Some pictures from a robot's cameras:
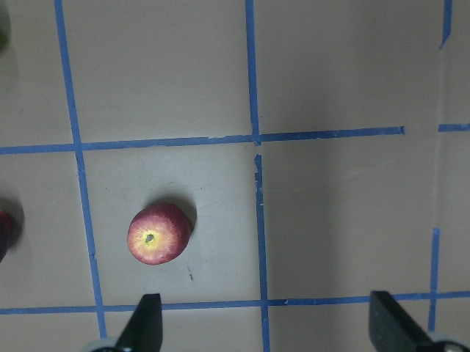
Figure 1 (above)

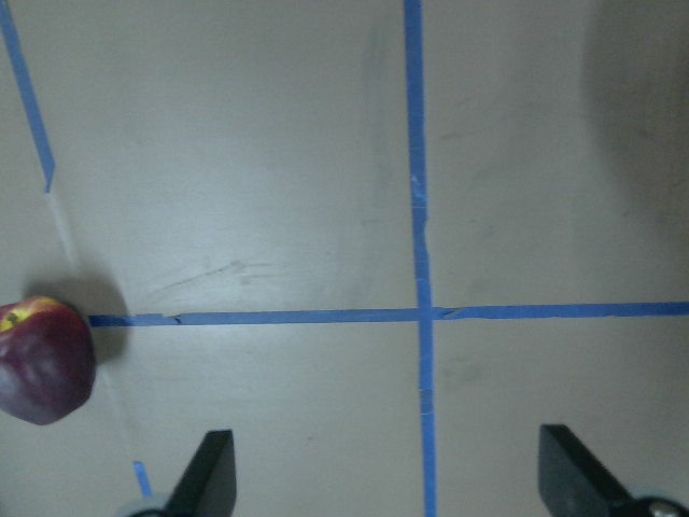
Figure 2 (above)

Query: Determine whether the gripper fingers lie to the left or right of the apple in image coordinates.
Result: right
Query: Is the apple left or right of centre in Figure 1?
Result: left
